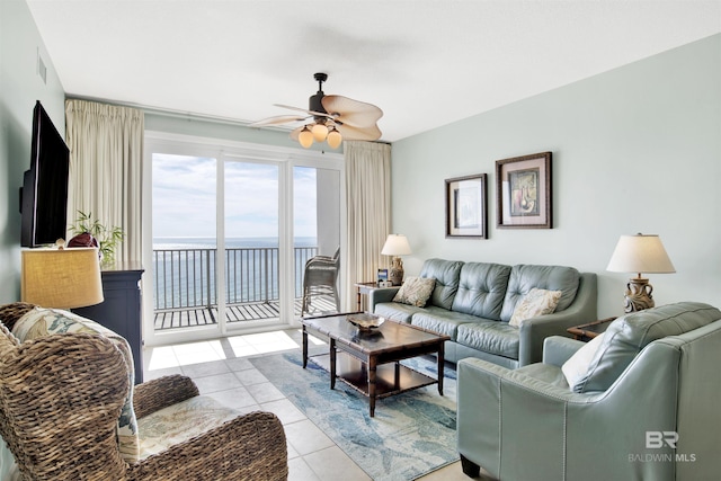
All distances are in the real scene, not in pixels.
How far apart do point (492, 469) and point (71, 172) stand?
437 cm

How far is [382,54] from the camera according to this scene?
9.89 ft

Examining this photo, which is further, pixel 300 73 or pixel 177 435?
pixel 300 73

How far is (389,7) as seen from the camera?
7.86ft

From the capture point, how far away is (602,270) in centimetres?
347

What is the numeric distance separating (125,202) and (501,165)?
3.94m

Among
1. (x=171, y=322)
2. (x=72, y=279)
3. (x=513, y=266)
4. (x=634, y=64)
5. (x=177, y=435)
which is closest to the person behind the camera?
(x=177, y=435)

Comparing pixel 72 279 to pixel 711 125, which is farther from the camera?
pixel 711 125

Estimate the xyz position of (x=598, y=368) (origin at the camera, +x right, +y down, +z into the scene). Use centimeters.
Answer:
(96, 52, 163)

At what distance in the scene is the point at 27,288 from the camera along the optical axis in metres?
1.77

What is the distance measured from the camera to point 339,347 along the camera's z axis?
311cm

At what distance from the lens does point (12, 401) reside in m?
0.92

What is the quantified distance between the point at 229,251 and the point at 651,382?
15.7 feet

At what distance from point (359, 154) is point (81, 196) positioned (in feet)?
10.9

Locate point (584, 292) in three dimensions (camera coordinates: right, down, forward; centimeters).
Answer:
(189, 44, 343)

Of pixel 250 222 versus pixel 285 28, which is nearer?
pixel 285 28

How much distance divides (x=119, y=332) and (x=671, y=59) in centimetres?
439

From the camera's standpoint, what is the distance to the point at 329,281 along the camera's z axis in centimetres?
564

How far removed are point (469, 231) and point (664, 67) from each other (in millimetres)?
2276

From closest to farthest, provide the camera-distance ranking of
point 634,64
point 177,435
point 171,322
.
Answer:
point 177,435 → point 634,64 → point 171,322

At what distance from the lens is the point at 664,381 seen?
4.51 ft

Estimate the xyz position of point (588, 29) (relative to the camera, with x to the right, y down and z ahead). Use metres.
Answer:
(1.50, -1.38, 2.66)

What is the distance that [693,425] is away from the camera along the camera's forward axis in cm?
146
